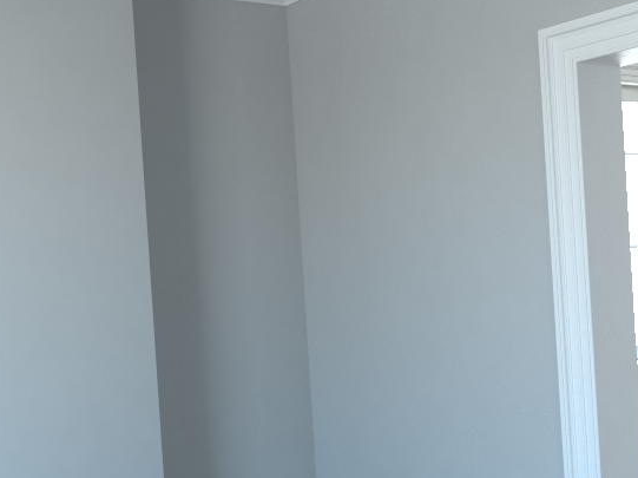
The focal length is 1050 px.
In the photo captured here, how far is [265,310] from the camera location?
4674 millimetres

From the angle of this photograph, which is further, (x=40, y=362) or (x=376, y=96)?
(x=376, y=96)

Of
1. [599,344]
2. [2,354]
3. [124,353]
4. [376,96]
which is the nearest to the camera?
[599,344]

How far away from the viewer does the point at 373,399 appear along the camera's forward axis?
14.5ft

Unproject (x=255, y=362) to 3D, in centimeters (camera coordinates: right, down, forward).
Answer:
(-28, 55, 462)

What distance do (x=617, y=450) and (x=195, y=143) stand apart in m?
2.16

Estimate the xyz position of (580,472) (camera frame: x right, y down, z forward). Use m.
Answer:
(0.88, 0.79, 3.49)

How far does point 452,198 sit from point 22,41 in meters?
1.68

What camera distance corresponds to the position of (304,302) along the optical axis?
4800 millimetres

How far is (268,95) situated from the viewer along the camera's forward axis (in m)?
4.75

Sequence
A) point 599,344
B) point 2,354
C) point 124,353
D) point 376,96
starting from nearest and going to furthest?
point 599,344 < point 2,354 < point 124,353 < point 376,96

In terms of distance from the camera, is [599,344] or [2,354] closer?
[599,344]

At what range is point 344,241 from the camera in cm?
454

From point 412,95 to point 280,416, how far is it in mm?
1560

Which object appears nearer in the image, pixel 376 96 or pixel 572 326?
pixel 572 326

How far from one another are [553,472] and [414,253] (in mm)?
1039

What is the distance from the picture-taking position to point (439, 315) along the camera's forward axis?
13.3 feet

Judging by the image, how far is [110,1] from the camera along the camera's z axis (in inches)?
158

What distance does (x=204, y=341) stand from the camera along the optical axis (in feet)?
14.7

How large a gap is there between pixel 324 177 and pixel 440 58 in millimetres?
868

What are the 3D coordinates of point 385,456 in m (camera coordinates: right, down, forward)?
(0.28, 0.91, 4.37)

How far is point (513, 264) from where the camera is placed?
374 centimetres

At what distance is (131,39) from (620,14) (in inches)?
72.2
